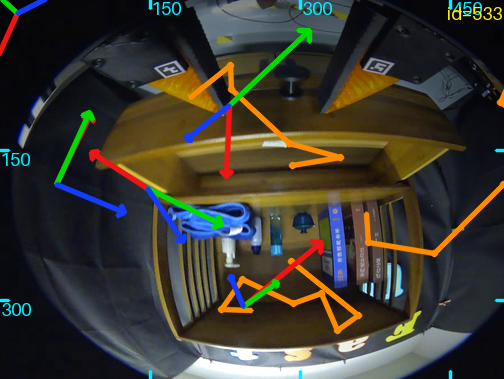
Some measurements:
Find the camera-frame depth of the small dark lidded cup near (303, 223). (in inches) 19.9 inches
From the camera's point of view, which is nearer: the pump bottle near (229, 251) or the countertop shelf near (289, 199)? the countertop shelf
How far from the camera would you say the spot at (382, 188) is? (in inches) 11.4 inches
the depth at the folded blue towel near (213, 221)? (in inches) 14.1 inches
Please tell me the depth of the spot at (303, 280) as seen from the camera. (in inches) 21.8 inches
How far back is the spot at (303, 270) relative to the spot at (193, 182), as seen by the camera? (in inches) 4.3 inches
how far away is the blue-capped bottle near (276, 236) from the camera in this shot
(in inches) 20.8 inches
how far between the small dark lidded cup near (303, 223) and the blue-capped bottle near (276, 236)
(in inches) 3.7 inches
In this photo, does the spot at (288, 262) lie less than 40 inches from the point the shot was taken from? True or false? true
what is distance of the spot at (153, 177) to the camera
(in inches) 11.6 inches
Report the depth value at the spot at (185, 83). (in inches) 3.5 inches
